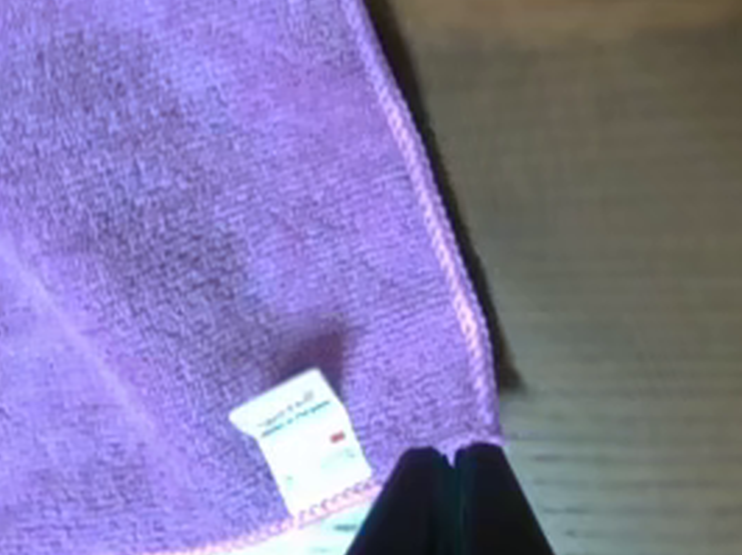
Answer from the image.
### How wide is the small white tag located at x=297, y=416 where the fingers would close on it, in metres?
0.021

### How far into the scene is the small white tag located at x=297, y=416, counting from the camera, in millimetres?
202

